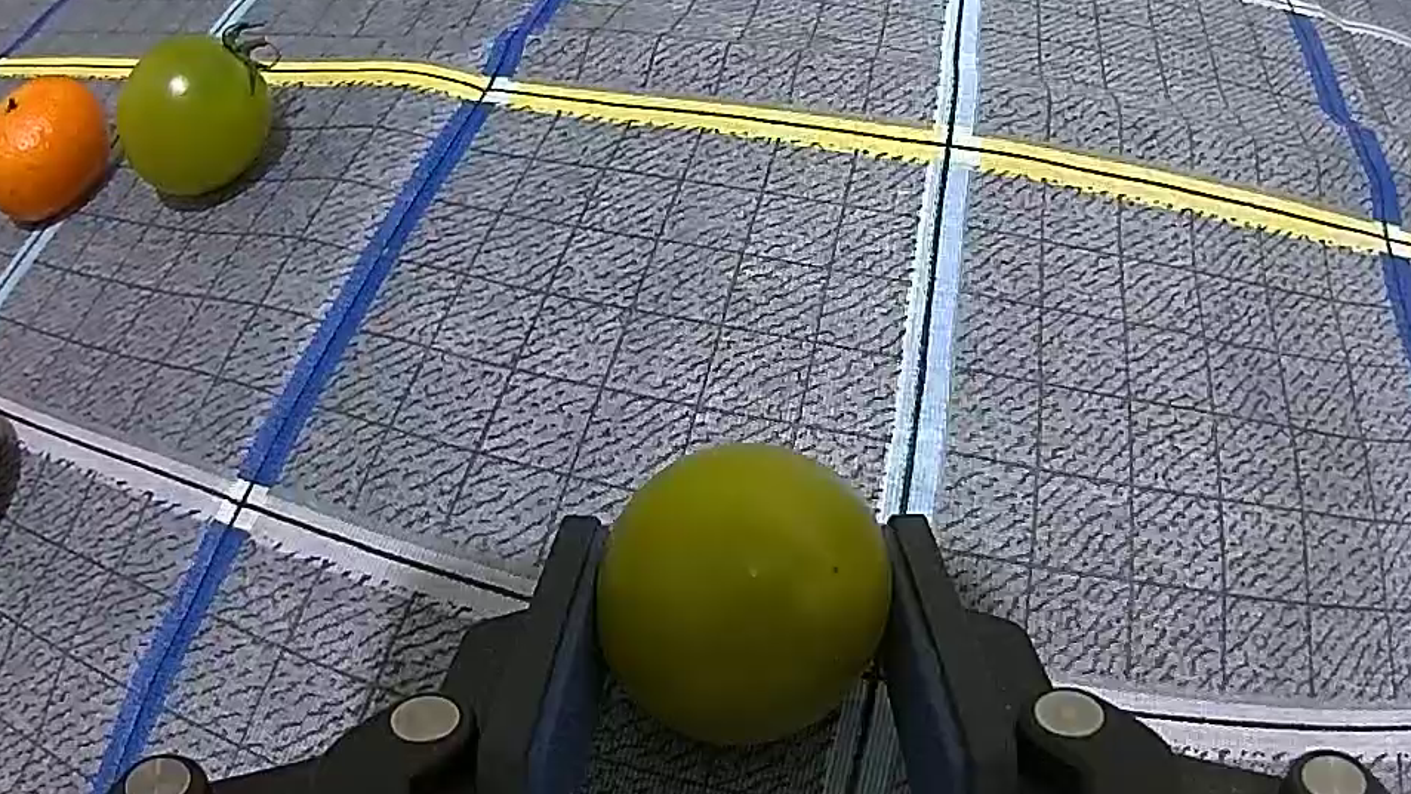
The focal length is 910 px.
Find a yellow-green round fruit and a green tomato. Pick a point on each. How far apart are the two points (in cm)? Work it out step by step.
Yellow-green round fruit: pixel (742, 591), depth ≈ 9.3 cm
Green tomato: pixel (194, 114), depth ≈ 16.2 cm
Offset across the image ≈ 13.3 cm
Depth offset = 16.2 - 9.3 = 6.9 cm
Straight-line distance = √(offset across the image² + depth offset²) = √(13.3² + 6.9²) = 15.0 cm
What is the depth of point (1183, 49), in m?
0.211
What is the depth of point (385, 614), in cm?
12.2
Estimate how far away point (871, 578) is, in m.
0.098
